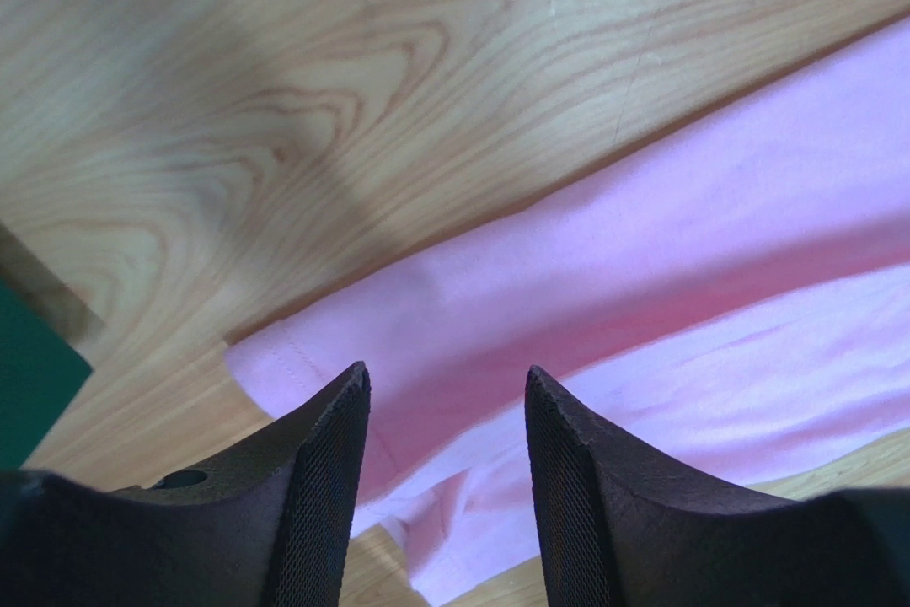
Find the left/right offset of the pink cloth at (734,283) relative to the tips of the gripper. Right 10.9 cm.
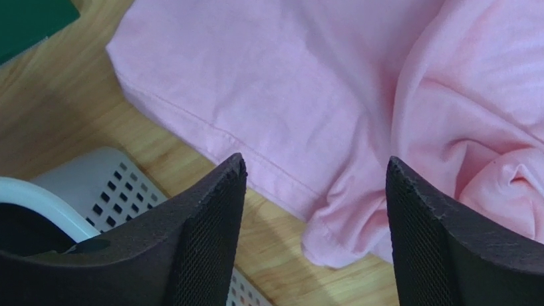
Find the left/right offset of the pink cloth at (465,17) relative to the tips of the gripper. Right 8.5 cm.
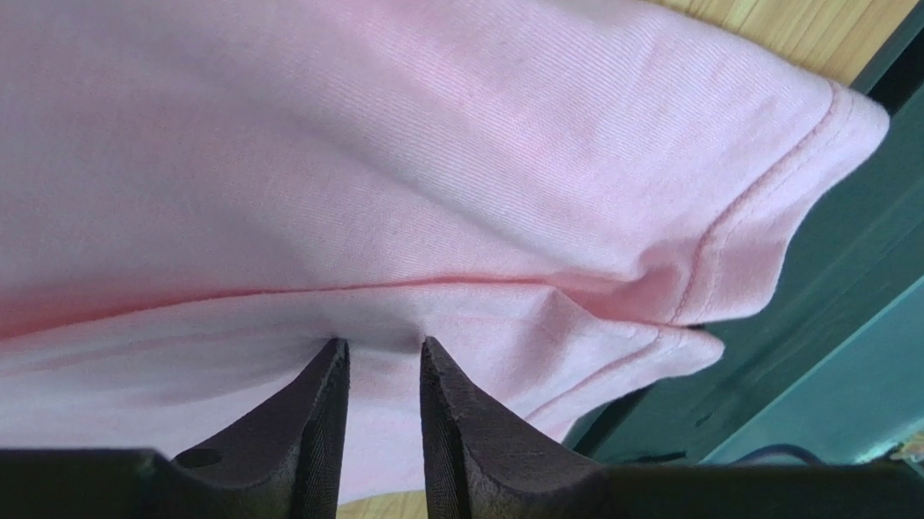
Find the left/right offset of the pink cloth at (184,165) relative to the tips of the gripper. Left 3.7 cm.
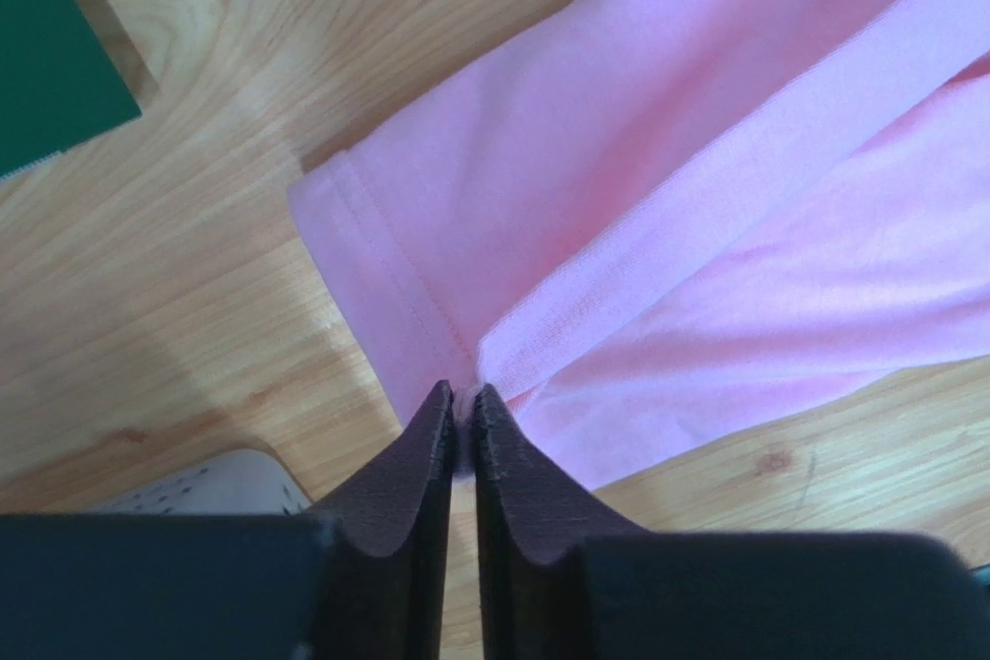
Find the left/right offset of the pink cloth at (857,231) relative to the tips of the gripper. Right 13.8 cm.
